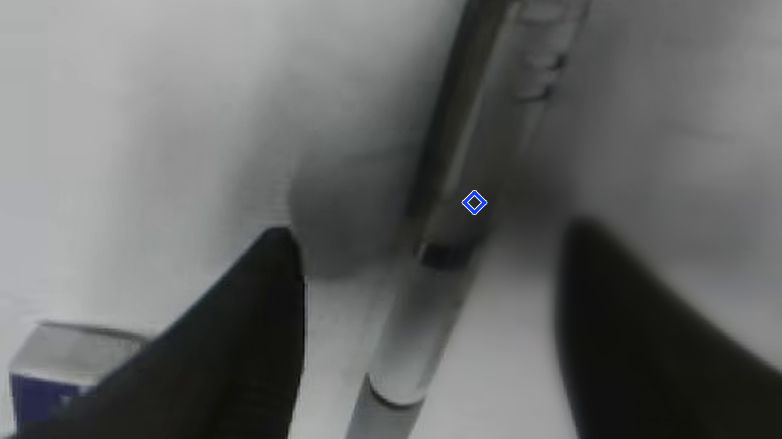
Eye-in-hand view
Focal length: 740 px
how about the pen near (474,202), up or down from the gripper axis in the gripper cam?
up
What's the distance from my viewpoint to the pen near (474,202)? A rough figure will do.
5 inches
